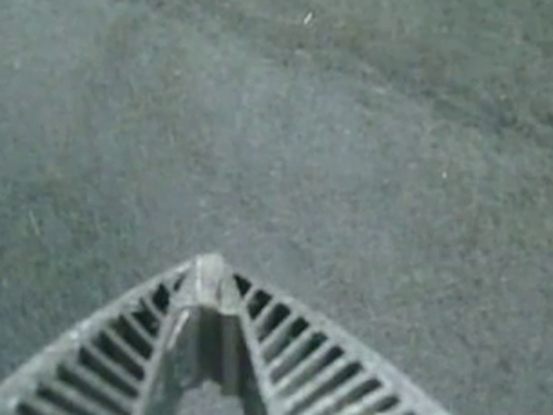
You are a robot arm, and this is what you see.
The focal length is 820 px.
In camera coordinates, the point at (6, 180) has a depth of 17.6cm.
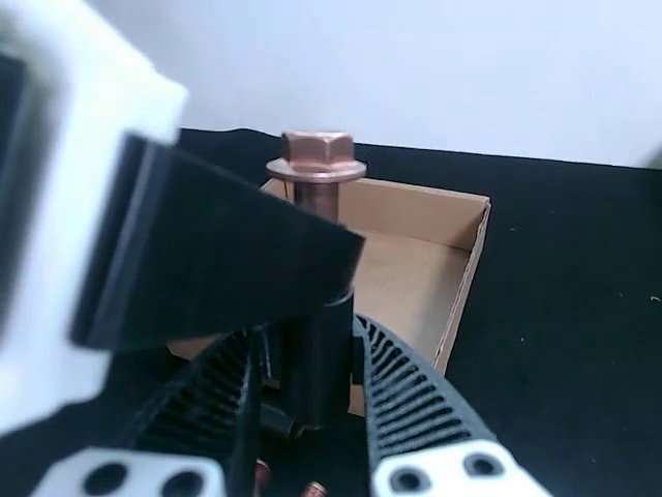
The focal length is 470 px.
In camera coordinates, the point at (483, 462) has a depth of 8.0cm.
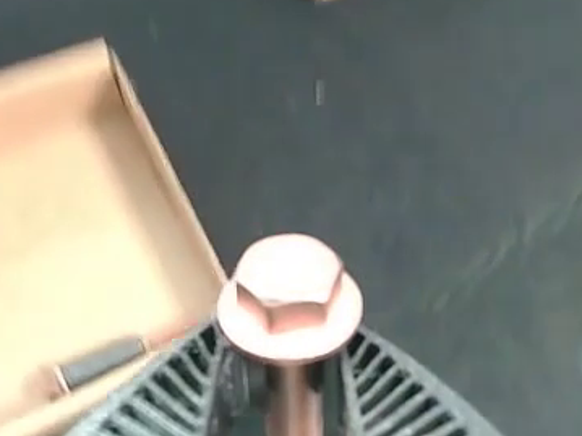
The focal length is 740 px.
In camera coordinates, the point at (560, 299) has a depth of 36.4cm.
